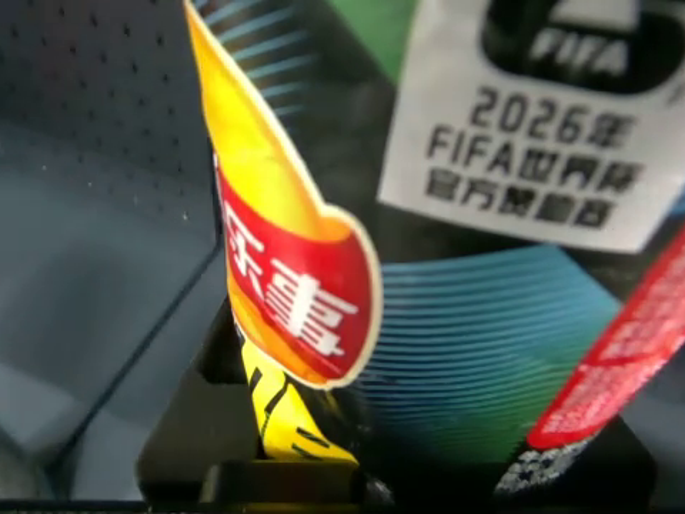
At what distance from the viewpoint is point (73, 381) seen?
31.0cm

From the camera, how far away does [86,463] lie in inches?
10.94

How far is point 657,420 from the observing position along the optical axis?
32.9 cm

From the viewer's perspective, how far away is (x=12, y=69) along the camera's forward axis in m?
0.360

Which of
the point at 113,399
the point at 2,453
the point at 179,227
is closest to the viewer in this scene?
the point at 2,453

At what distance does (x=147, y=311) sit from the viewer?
13.88 inches

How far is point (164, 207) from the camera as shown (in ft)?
1.282

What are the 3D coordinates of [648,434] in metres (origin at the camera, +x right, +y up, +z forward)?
(0.212, -0.123, 0.323)

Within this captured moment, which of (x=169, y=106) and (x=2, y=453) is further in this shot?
(x=169, y=106)

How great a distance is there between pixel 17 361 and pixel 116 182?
16.0 centimetres

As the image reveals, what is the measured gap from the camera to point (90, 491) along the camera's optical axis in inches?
10.48

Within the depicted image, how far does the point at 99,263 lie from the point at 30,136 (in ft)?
0.450

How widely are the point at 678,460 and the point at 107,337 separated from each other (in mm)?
405

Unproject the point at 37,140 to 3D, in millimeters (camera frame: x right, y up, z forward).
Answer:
(-268, 103, 404)

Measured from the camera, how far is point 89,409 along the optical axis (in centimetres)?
30.0

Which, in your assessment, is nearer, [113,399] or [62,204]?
[113,399]

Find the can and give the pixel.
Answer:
(481, 257)

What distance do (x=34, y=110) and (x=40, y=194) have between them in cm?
7.9
